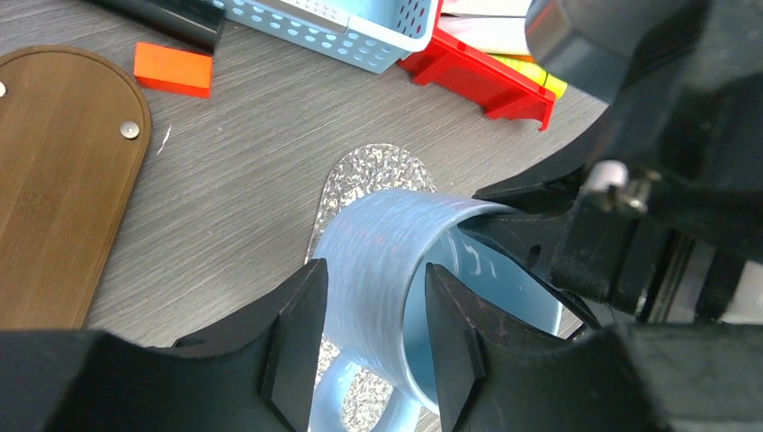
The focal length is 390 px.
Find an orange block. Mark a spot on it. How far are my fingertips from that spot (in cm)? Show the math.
Where the fingertips would meet: pixel (373, 265), depth: about 14.9 cm
Orange block: pixel (173, 71), depth: about 28.5 cm
Forward = object depth - fingertip depth = 28.5 - 14.9 = 13.6 cm
Right of the fingertips: about -15.1 cm
Down from the fingertips: about -12.6 cm
Straight-line distance = sqrt(forward^2 + right^2 + down^2) = sqrt(13.6^2 + (-15.1)^2 + (-12.6)^2) = 23.9 cm
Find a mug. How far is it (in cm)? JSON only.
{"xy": [393, 233], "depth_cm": 16.4}
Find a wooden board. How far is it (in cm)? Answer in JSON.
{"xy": [70, 161], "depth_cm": 25.8}
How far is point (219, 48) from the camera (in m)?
0.320
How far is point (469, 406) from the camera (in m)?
0.076
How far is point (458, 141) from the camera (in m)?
0.404
